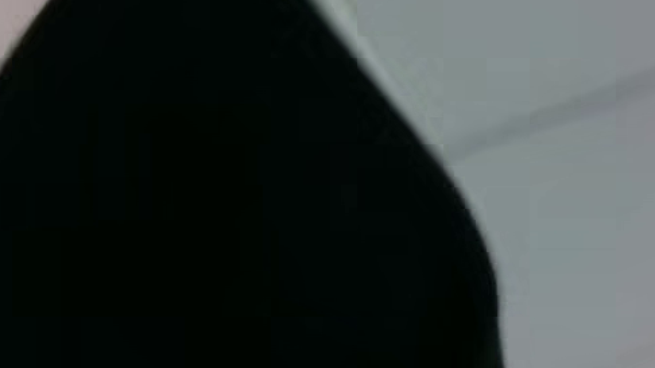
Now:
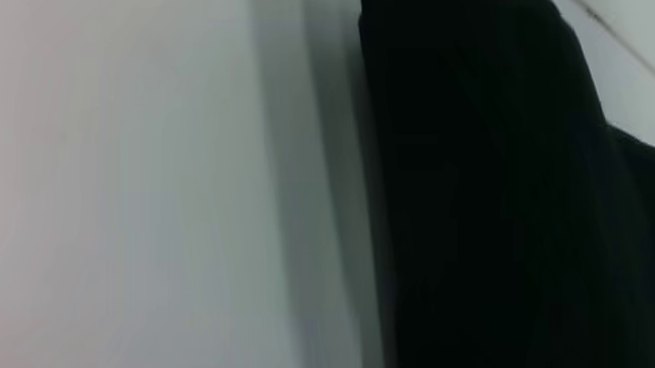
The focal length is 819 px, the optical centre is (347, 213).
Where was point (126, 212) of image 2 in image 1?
out of view
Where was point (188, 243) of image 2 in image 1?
out of view
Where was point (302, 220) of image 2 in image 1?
out of view
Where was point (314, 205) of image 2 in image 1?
out of view
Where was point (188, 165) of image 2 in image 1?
out of view
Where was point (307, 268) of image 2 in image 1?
out of view
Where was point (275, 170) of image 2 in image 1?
out of view
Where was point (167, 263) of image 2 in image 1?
out of view
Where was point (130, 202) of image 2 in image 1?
out of view
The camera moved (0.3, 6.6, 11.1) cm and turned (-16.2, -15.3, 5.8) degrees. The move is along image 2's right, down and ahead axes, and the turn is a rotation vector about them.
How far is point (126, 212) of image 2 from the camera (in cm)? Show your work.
Same point in image 1: out of view, so can't triangulate
Depth by eye ≈ 16.3 cm
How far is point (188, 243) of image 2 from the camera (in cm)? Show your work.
Same point in image 1: out of view, so can't triangulate
Depth by eye ≈ 17.3 cm
